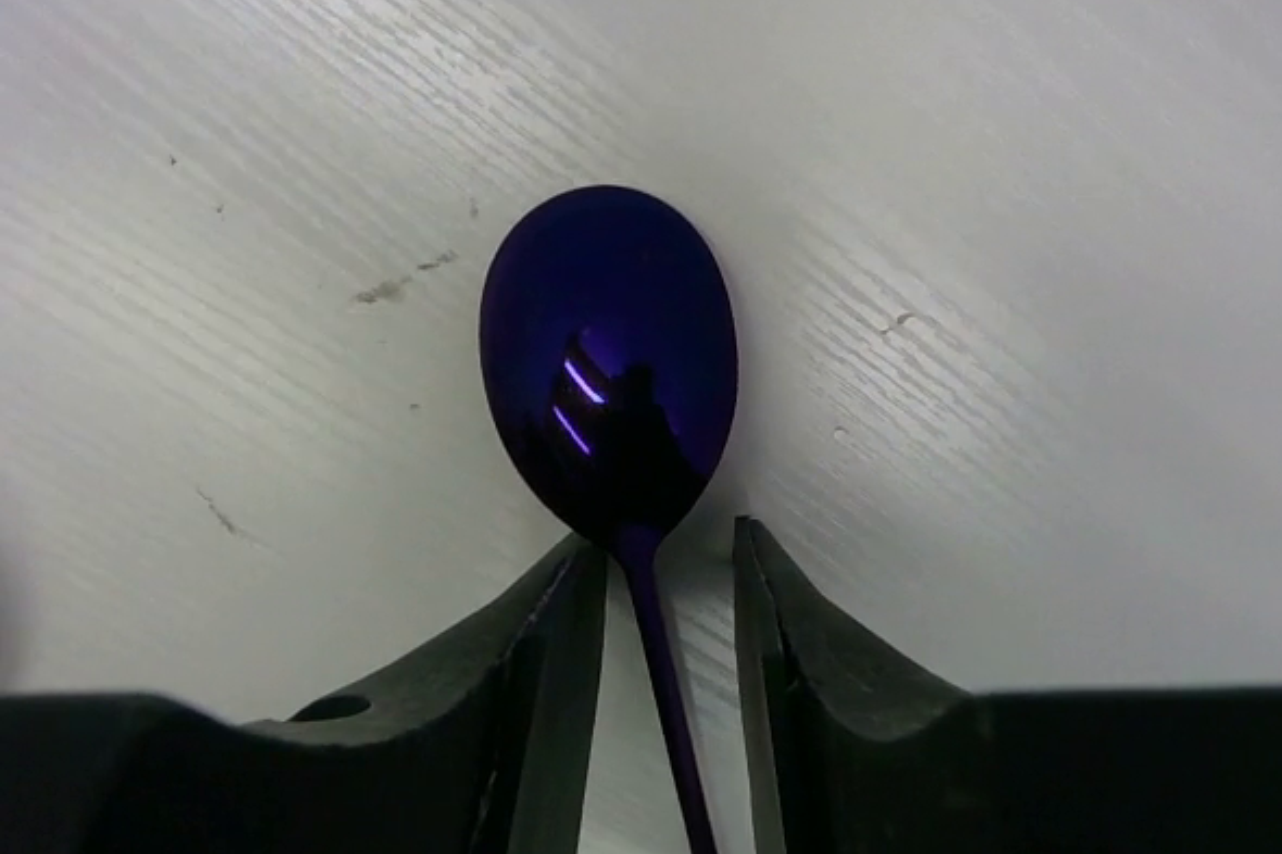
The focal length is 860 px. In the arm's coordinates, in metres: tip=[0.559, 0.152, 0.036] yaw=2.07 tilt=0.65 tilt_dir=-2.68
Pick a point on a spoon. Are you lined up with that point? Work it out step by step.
Spoon: at (605, 324)
Where the gripper would land, going straight down: (669, 538)
Error right in the image ≈ -0.008 m
Error up in the image ≈ 0.039 m
Image right, in the arm's axes = (cos(yaw), sin(yaw)) = (cos(2.07), sin(2.07)) = (-0.479, 0.878)
Image up, in the arm's axes = (-sin(yaw), cos(yaw)) = (-0.878, -0.479)
Move = error right × image right + error up × image up = -0.008 × (-0.479, 0.878) + 0.039 × (-0.878, -0.479) = (-0.030, -0.026) m
Goal = tip + move = (0.559, 0.152) + (-0.030, -0.026) = (0.529, 0.126) m
Length of the move = √((-0.030)² + (-0.026)²) = 0.040 m
Lined up (within 0.02 m)? 0.040 ≥ 0.02, so no
